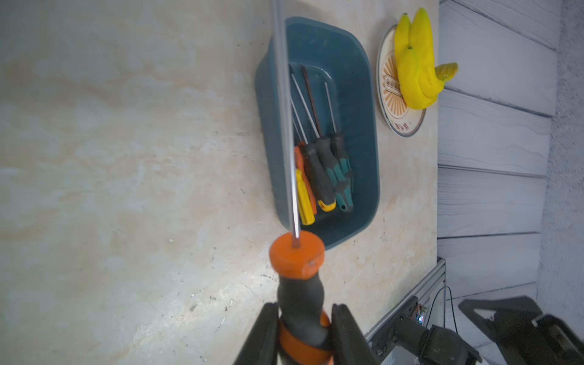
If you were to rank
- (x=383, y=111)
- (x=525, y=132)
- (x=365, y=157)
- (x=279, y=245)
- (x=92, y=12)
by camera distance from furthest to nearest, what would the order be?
(x=525, y=132) → (x=383, y=111) → (x=365, y=157) → (x=92, y=12) → (x=279, y=245)

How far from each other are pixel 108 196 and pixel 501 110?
0.785m

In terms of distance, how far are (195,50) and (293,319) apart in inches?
9.87

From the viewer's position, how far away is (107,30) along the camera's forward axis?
0.173 meters

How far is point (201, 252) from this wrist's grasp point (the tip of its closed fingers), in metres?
0.173

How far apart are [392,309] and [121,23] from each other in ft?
2.119

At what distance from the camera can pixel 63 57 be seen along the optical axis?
15.9 centimetres

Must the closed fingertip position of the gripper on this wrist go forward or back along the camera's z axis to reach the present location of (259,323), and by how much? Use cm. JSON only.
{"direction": "back", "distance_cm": 3.0}

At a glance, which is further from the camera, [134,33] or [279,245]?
[134,33]

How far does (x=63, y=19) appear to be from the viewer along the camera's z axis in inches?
6.21

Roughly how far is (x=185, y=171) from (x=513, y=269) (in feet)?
2.717

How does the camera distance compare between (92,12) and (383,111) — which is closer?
(92,12)

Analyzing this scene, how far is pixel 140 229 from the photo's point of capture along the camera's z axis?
0.195 meters

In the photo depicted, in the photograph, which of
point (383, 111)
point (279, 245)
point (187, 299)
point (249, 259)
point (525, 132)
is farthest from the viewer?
point (525, 132)

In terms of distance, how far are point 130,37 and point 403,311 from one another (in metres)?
0.663

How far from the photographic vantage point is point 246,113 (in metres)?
0.248

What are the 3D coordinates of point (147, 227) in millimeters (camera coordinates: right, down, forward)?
(-146, 32, 198)

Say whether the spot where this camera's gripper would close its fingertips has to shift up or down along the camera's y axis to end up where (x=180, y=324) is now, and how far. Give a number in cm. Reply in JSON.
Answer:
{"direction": "down", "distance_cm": 8.4}

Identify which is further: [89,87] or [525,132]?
[525,132]

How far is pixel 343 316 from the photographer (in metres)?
0.074

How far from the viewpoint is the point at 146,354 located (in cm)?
20.5

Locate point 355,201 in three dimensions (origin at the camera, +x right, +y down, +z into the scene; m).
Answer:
(0.090, 0.014, 0.322)

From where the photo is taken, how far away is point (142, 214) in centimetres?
19.5

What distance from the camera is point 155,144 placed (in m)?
0.197

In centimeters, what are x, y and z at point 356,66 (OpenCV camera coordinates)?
(7.8, -16.0, 27.6)

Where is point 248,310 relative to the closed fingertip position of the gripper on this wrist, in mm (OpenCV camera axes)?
(-66, 95, 174)

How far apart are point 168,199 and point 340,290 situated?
31.6 cm
